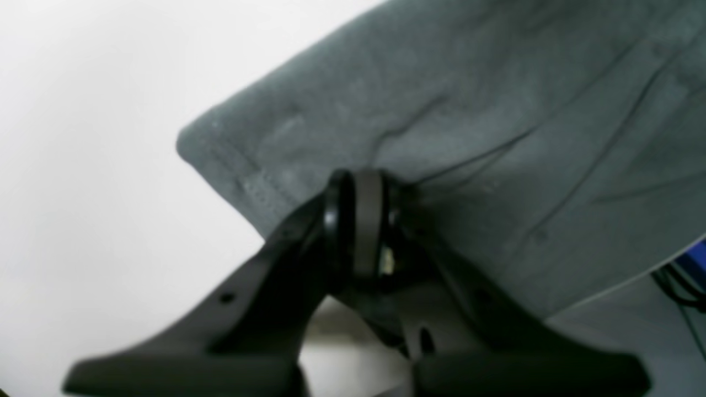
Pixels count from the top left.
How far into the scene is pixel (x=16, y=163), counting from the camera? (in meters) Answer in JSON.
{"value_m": 0.093}
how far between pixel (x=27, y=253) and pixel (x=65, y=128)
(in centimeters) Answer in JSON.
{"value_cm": 6.2}
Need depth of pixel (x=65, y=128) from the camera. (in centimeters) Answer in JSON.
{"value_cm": 8.9}
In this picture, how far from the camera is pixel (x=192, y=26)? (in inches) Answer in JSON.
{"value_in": 3.1}
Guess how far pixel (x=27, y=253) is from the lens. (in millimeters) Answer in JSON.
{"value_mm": 113}
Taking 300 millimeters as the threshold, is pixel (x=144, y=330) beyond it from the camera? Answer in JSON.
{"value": false}
